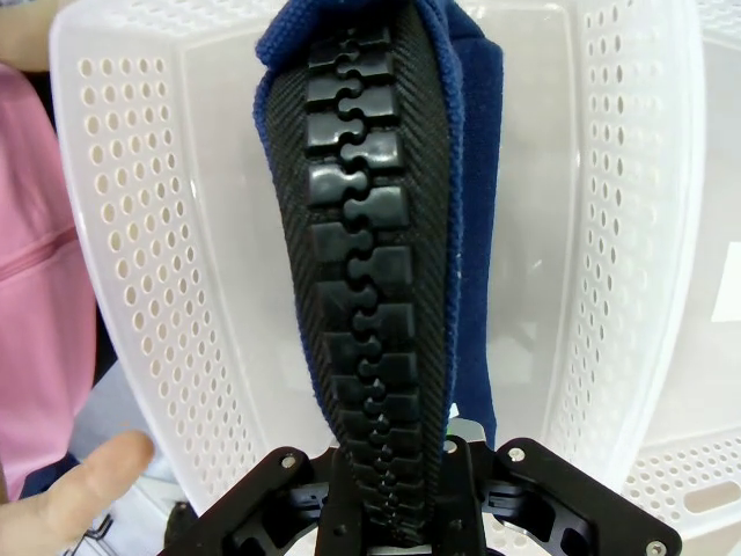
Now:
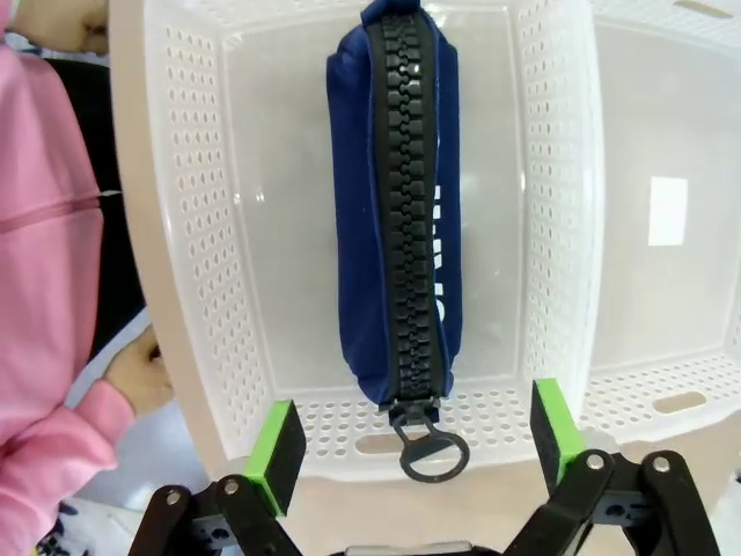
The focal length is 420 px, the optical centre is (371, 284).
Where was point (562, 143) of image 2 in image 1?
[635, 227]
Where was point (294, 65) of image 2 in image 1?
hidden
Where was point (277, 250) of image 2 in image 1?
[260, 320]
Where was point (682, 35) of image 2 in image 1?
out of view
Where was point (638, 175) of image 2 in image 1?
[715, 240]
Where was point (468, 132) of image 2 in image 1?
[506, 182]
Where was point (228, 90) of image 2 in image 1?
[188, 123]
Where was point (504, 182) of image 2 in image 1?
[548, 248]
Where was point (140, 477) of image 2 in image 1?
hidden
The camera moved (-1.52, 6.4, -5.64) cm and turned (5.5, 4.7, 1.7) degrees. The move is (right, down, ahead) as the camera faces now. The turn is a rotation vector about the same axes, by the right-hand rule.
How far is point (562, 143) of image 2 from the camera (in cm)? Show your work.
Same point in image 1: (635, 227)
Lens distortion: too large to triangulate
Estimated depth ≈ 19.7 cm
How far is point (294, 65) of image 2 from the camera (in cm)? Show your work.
Same point in image 1: hidden, so can't triangulate
Estimated depth ≈ 23.1 cm
